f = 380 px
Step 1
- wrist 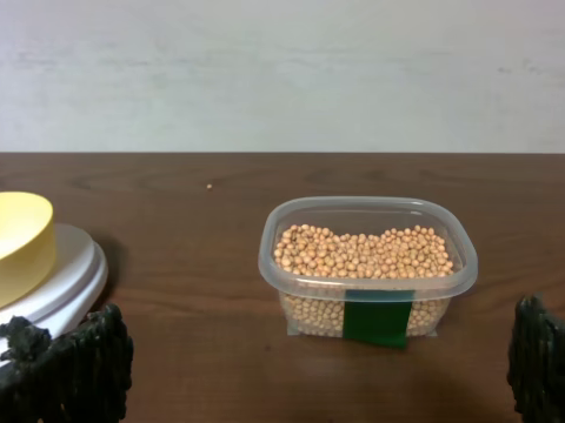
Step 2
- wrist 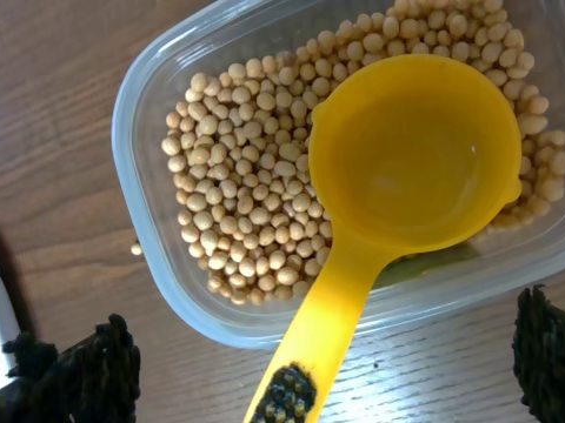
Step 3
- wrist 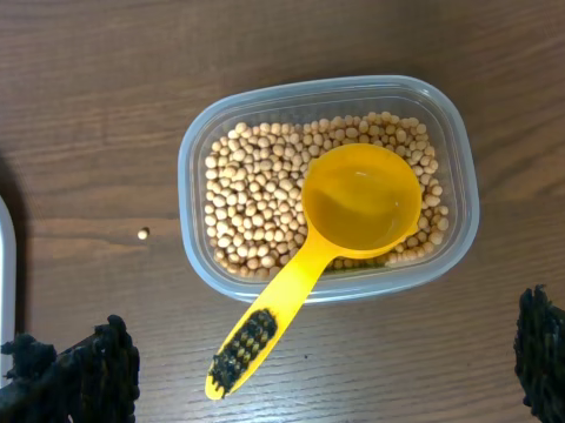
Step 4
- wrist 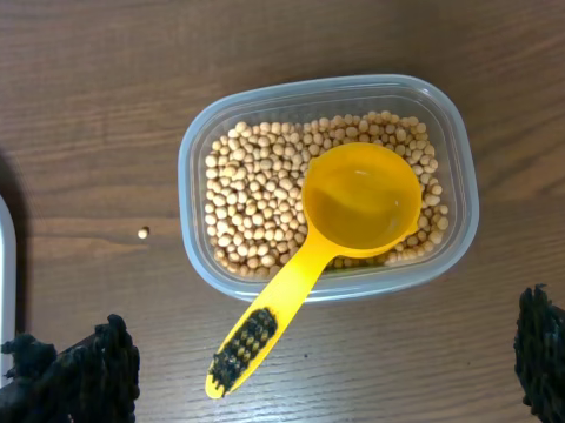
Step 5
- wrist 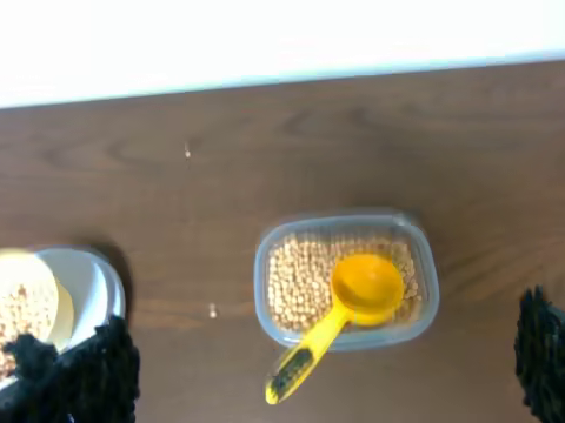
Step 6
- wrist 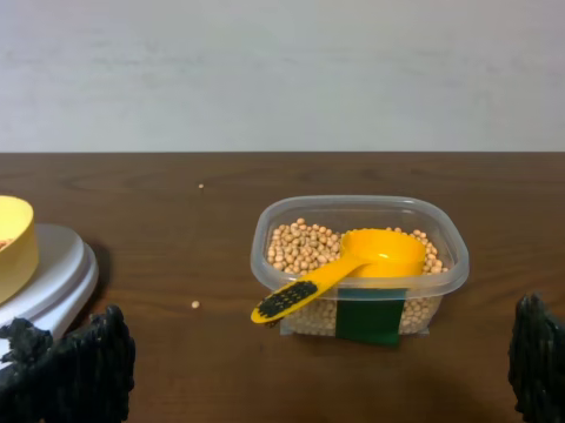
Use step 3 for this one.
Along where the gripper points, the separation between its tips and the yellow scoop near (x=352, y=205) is 12.7 centimeters.
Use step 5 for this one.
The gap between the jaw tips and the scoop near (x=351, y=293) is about 25.3 centimeters.
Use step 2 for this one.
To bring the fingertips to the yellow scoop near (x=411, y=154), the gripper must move 3.4 centimeters right, 3.3 centimeters up and 5.8 centimeters forward.
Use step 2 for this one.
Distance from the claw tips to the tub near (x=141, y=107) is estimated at 10.5 centimeters.
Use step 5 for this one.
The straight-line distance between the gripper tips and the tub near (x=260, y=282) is 25.4 centimeters.
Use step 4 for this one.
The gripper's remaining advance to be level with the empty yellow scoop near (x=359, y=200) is 13.0 centimeters.
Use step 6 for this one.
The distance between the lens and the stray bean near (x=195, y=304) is 33.1 centimeters.
